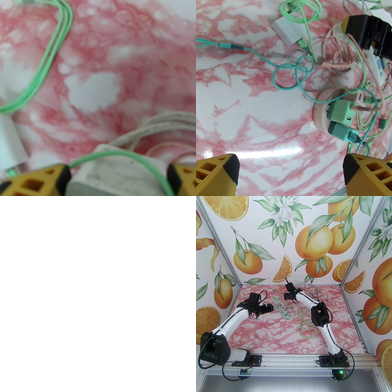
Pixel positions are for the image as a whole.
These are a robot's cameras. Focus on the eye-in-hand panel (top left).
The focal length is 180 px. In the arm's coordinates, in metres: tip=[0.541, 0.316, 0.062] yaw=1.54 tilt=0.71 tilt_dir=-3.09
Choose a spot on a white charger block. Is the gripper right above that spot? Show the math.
White charger block: at (116, 185)
Spot straight below the gripper: (123, 176)
Offset right in the image ≈ -0.003 m
Offset up in the image ≈ -0.001 m
Image right, in the arm's axes = (cos(yaw), sin(yaw)) = (cos(1.54), sin(1.54)) = (0.031, 1.000)
Image up, in the arm's axes = (-sin(yaw), cos(yaw)) = (-1.000, 0.031)
Move = offset right * image right + offset up * image up = -0.003 * (0.031, 1.000) + (-0.001) * (-1.000, 0.031) = (0.001, -0.003) m
New position = tip + move = (0.541, 0.316) + (0.001, -0.003) = (0.542, 0.313) m
Distance to move = sqrt(0.001^2 + (-0.003)^2) = 0.003 m
Lined up (within 0.02 m)? 0.003 < 0.02, so yes
